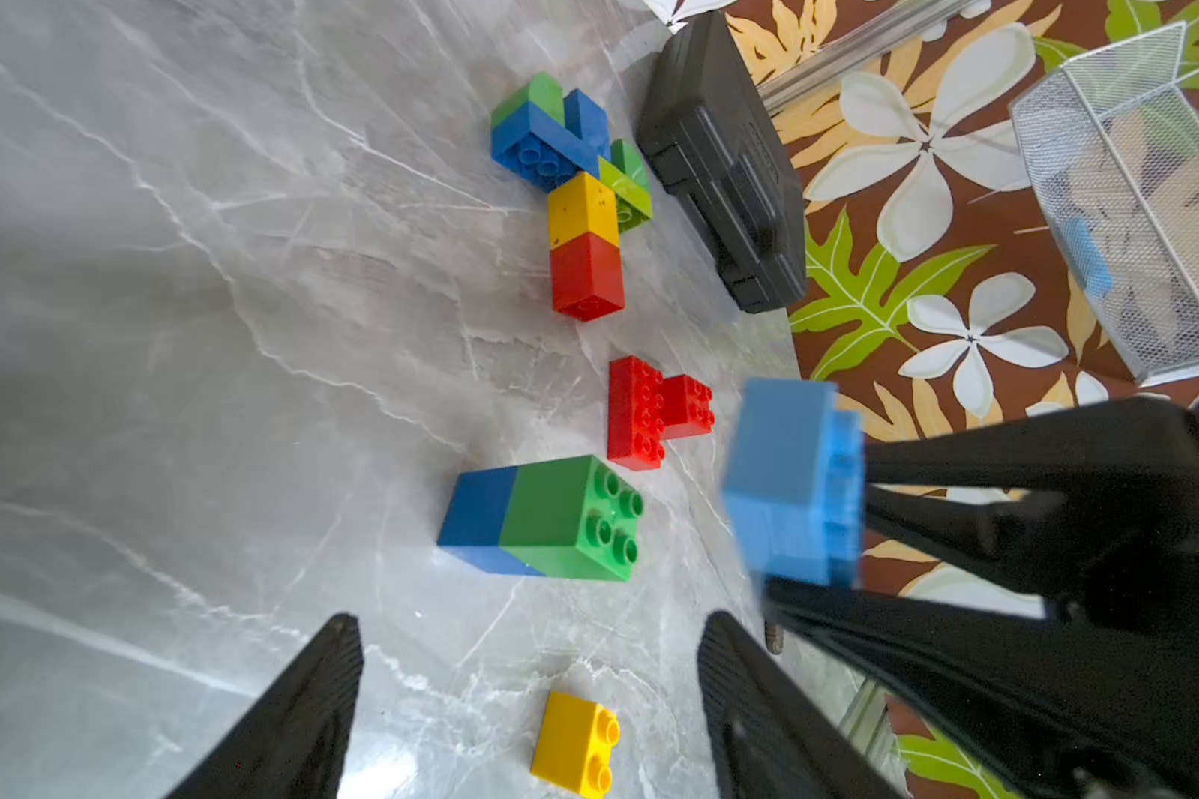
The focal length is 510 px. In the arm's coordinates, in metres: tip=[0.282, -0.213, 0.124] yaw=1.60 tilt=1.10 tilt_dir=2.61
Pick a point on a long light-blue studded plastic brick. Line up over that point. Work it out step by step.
Long light-blue studded plastic brick: at (795, 462)
Where the gripper would land: (285, 618)
Error right in the image ≈ 0.038 m
Error up in the image ≈ 0.032 m
Image right, in the arm's axes = (cos(yaw), sin(yaw)) = (cos(1.60), sin(1.60)) = (-0.029, 1.000)
Image up, in the arm's axes = (-sin(yaw), cos(yaw)) = (-1.000, -0.029)
Move = error right · image right + error up · image up = 0.038 · (-0.029, 1.000) + 0.032 · (-1.000, -0.029) = (-0.033, 0.037) m
Goal = tip + move = (0.282, -0.213) + (-0.033, 0.037) = (0.249, -0.176) m
Distance to move = √((-0.033)² + 0.037²) = 0.050 m
Lined up before the move (within 0.02 m)? 0.050 ≥ 0.02, so no
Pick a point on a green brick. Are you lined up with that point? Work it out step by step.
Green brick: at (570, 524)
Where the gripper would land: (285, 618)
Error right in the image ≈ 0.060 m
Error up in the image ≈ 0.027 m
Image right, in the arm's axes = (cos(yaw), sin(yaw)) = (cos(1.60), sin(1.60)) = (-0.029, 1.000)
Image up, in the arm's axes = (-sin(yaw), cos(yaw)) = (-1.000, -0.029)
Move = error right · image right + error up · image up = 0.060 · (-0.029, 1.000) + 0.027 · (-1.000, -0.029) = (-0.029, 0.059) m
Goal = tip + move = (0.282, -0.213) + (-0.029, 0.059) = (0.253, -0.154) m
Distance to move = √((-0.029)² + 0.059²) = 0.066 m
Lined up (within 0.02 m)? 0.066 ≥ 0.02, so no
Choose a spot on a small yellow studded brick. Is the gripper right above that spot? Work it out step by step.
Small yellow studded brick: at (580, 727)
Where the gripper would land: (285, 618)
Error right in the image ≈ 0.127 m
Error up in the image ≈ -0.046 m
Image right, in the arm's axes = (cos(yaw), sin(yaw)) = (cos(1.60), sin(1.60)) = (-0.029, 1.000)
Image up, in the arm's axes = (-sin(yaw), cos(yaw)) = (-1.000, -0.029)
Move = error right · image right + error up · image up = 0.127 · (-0.029, 1.000) + (-0.046) · (-1.000, -0.029) = (0.042, 0.128) m
Goal = tip + move = (0.282, -0.213) + (0.042, 0.128) = (0.324, -0.085) m
Distance to move = √(0.042² + 0.128²) = 0.135 m
Lined up (within 0.02 m)? 0.135 ≥ 0.02, so no
